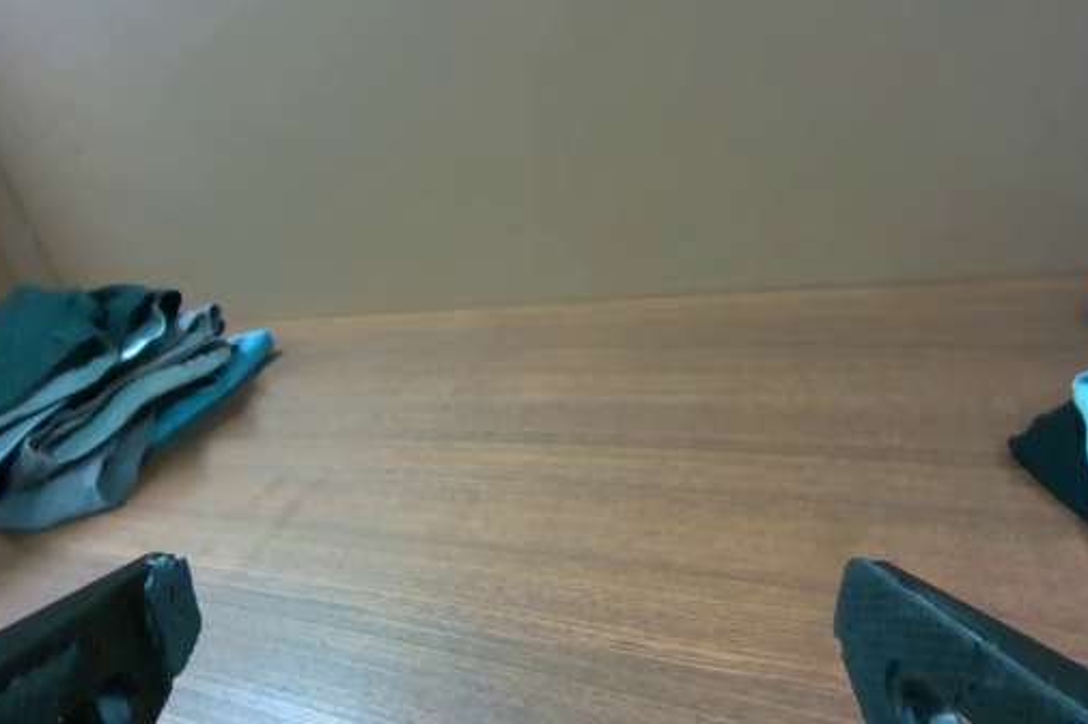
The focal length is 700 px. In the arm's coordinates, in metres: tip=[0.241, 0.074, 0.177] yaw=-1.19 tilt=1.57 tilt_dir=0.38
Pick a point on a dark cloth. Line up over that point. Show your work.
Dark cloth: at (1048, 447)
Spot straight below the gripper: below the picture
Offset right in the picture ≈ 0.229 m
Offset up in the picture ≈ 0.219 m
Picture right, in the arm's axes = (cos(yaw), sin(yaw)) = (cos(-1.19), sin(-1.19)) = (0.372, -0.928)
Picture up, in the arm's axes = (-sin(yaw), cos(yaw)) = (0.928, 0.372)
Move = offset right · picture right + offset up · picture up = 0.229 · (0.372, -0.928) + 0.219 · (0.928, 0.372) = (0.288, -0.131) m
Goal = tip + move = (0.241, 0.074) + (0.288, -0.131) = (0.529, -0.057) m
Distance to move = √(0.288² + (-0.131)²) = 0.316 m
Lined up before moving (within 0.02 m)? 0.316 ≥ 0.02, so no
